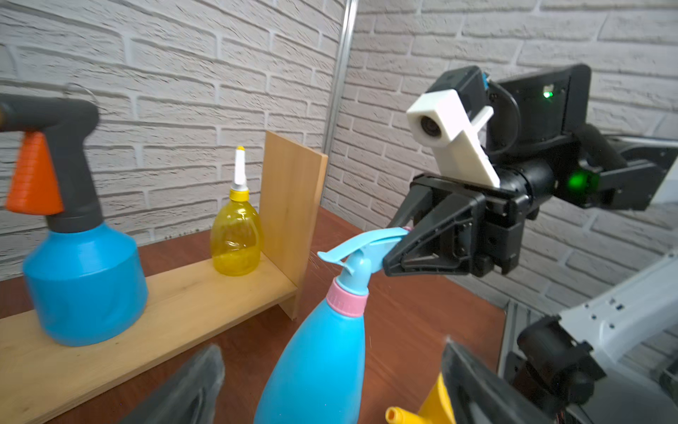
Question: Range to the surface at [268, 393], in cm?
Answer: 19.4 cm or so.

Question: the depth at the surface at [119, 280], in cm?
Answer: Estimated at 26.7 cm.

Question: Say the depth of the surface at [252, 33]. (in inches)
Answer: About 22.9 in.

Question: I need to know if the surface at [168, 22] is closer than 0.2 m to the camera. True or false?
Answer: false

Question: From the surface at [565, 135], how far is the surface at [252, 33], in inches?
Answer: approx 25.8 in

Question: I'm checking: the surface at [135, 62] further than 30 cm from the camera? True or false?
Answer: true

